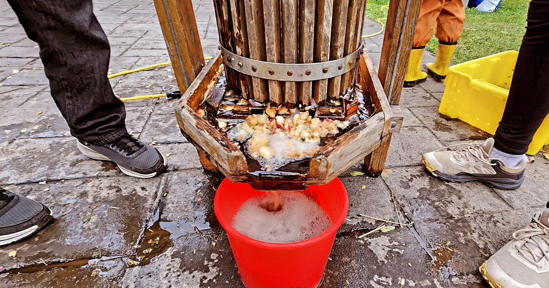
Operator: Who's farther from the camera here, the yellow rubber boot near (415, 68) or the grey sneaker near (474, 165)? Reply in plain English.
Robot: The yellow rubber boot is more distant.
Operator: Tell me how far into the scene the black sneaker near (127, 156) sits, measured from the camera. A rough figure will do. Reply in plain English.
Robot: That's 99 centimetres.
Operator: Estimate how far from the lens the paving stone near (439, 195) is. A rough figure will do. Reply in plain English.
Robot: I'd estimate 92 centimetres.
Operator: Please compare the spot at (292, 81) and the spot at (79, 120) and say which is nearer to the camera. Reply in plain English.
Robot: The spot at (292, 81), it seems.
Operator: Report the point-to-point distance between the paving stone near (439, 195) and the yellow rubber boot near (415, 68). A rough figure will do. Reply in plain English.
Robot: That's roughly 77 centimetres.
Operator: Work out how far the spot at (93, 57) is from the camera's viewpoint. A rough figure will do. Reply in plain English.
Robot: The spot at (93, 57) sits about 88 centimetres away.
Operator: From where this photo was taken, how far away is the spot at (148, 194)? A rough figure will do. Reply in plain English.
Robot: The camera is 94 centimetres from the spot at (148, 194).
